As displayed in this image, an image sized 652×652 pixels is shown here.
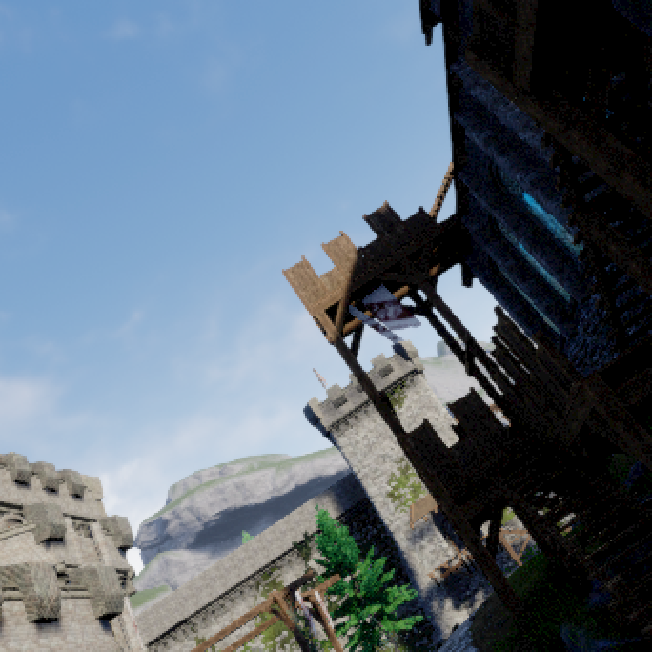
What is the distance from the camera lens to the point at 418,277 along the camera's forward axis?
22987 millimetres

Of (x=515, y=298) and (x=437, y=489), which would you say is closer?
(x=437, y=489)

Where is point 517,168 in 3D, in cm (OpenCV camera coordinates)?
(526, -444, 1674)

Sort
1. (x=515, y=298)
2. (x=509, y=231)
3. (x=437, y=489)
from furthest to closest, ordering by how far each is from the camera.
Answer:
(x=515, y=298)
(x=509, y=231)
(x=437, y=489)

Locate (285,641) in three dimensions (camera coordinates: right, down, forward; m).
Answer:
(-3.62, 26.16, 54.37)

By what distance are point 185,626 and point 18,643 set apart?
4078 cm

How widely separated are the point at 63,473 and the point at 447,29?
4003 cm

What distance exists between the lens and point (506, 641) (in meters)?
15.2

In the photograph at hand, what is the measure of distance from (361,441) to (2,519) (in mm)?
29942

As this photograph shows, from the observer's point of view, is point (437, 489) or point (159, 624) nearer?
point (437, 489)

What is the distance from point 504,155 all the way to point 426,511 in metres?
40.3

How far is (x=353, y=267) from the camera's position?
78.1 feet

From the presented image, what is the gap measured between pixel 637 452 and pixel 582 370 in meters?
11.4

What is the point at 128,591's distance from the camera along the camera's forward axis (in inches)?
1441

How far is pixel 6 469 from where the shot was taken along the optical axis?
37.5 meters

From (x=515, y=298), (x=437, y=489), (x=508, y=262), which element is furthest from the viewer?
(x=515, y=298)

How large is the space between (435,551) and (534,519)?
40.6m

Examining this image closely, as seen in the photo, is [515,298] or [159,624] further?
[159,624]

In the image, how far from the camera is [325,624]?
33296 mm

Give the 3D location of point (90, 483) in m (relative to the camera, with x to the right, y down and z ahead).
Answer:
(-17.76, 11.47, 46.37)

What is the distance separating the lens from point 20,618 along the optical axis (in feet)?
65.8

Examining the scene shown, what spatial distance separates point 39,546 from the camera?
31016 millimetres

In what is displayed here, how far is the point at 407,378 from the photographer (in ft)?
186
